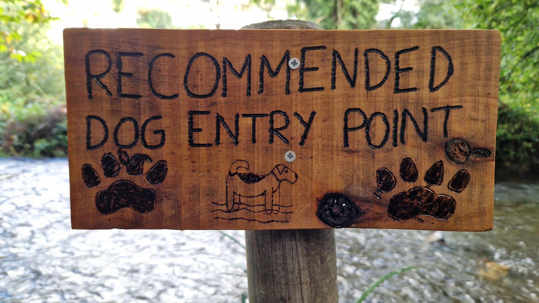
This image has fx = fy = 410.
i need the depth for the dark knot in wood near (338, 210) 38.6 cm
Can you tell how far the surface at (194, 39) is from the camera? 38.3 cm
depth of the surface at (216, 201) 39.2 cm
